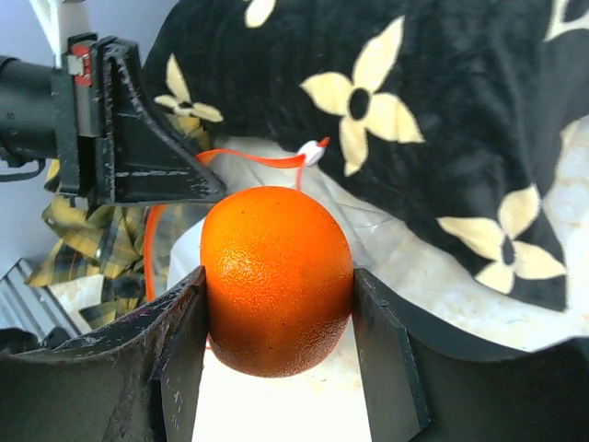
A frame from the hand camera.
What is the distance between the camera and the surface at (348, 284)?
In this image, the depth of the surface at (348, 284) is roughly 13.5 centimetres.

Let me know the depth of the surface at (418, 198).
Measured from the camera, the surface at (418, 198) is 38.7 centimetres away.

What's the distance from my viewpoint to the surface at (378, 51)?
Relative to the camera, the surface at (378, 51) sits at a depth of 37.4 centimetres.

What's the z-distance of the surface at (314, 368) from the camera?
The camera sees the surface at (314, 368) at a depth of 43.0 centimetres.

